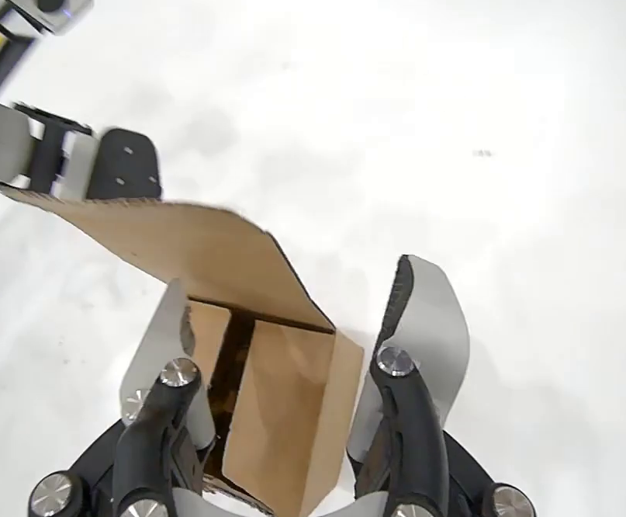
Input: Depth order question: does the surface at (528, 356) come after the surface at (83, 25) going away from the camera? Return JSON.
Output: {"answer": false}
Input: does the surface at (352, 80) sit closer to the lens than the surface at (601, 470) does
Return JSON.
Output: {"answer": false}
Input: How far back from the lens is the surface at (53, 511), in cm? Return JSON.
Output: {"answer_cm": 6.2}
Input: Give me the depth of the surface at (603, 466). Report lengths in cm. Return JSON.
Output: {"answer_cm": 17.3}
Input: Let me check the distance from the surface at (601, 470) to the surface at (352, 80). Report lengths in cm. Return JSON.
Output: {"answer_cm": 29.0}
Input: distance camera the surface at (606, 7)
Report lengths in cm. Return JSON.
Output: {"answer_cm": 24.8}
